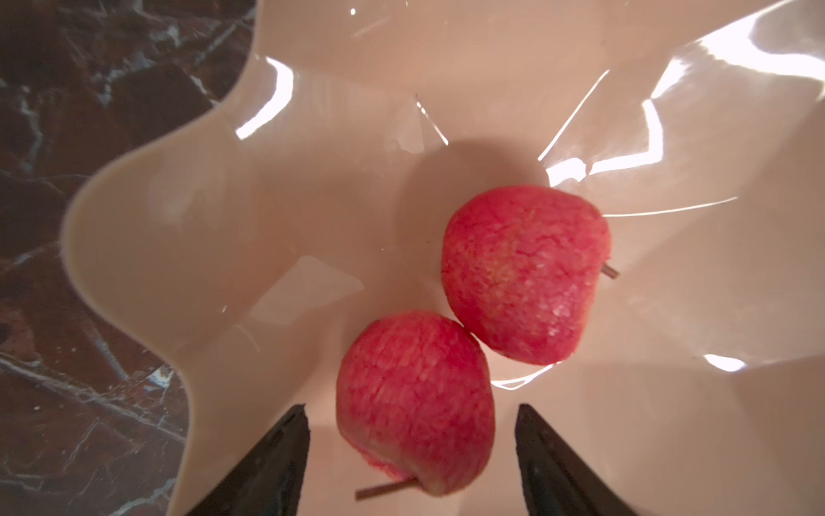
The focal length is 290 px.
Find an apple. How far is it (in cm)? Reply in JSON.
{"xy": [414, 391], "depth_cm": 8.1}
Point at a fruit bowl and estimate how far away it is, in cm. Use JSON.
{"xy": [259, 233], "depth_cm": 9.3}
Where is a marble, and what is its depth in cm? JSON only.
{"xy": [113, 70], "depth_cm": 12.4}
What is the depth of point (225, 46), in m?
0.123
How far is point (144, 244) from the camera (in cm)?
7.3
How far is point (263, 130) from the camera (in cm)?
8.3
